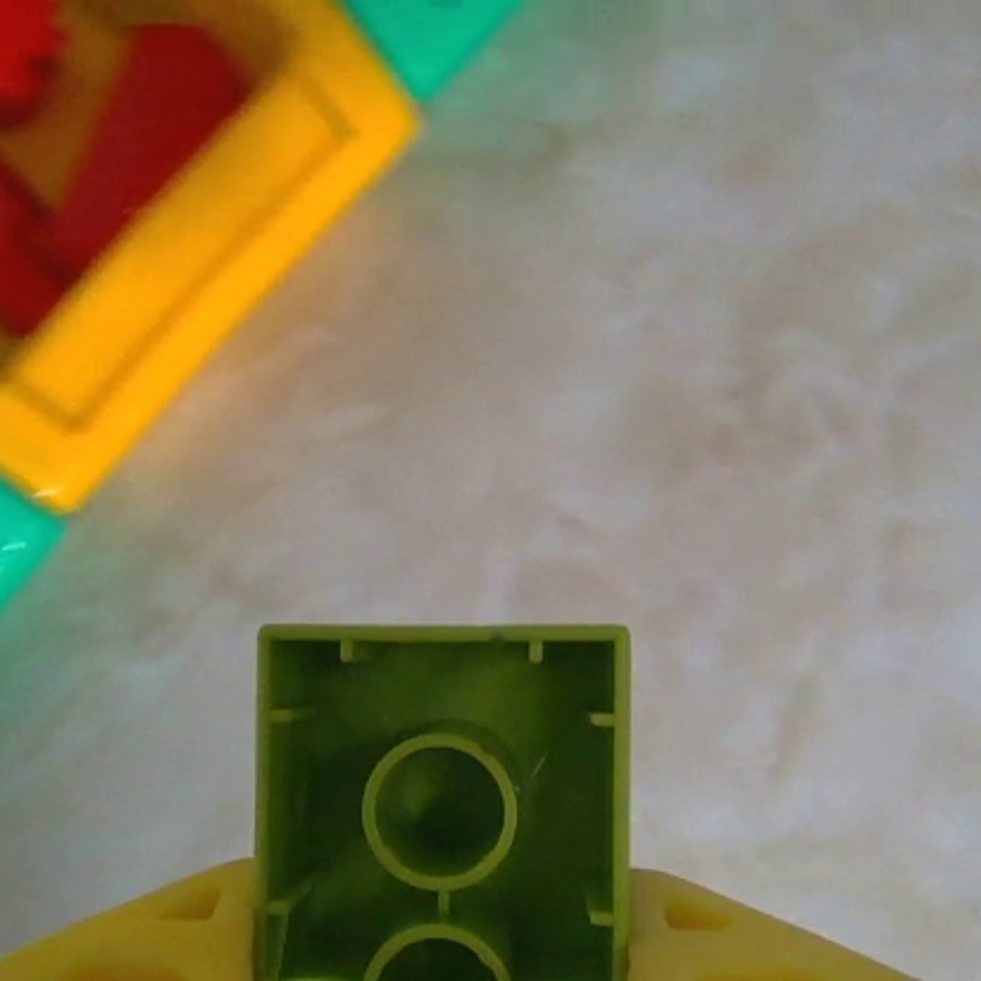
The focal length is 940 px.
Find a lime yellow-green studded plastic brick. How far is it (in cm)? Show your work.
Pixel: (446, 763)
Endpoints: (260, 885), (627, 885)
Span in pixels = 627 - 260 = 367 px
True span ≈ 3.0 cm
Distance from the camera = focal length * true span / span in pixels = 940 * 3.0 / 367 = 7.7 cm
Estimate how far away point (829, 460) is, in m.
0.193
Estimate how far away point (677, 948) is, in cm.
7.4
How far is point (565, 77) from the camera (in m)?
0.237
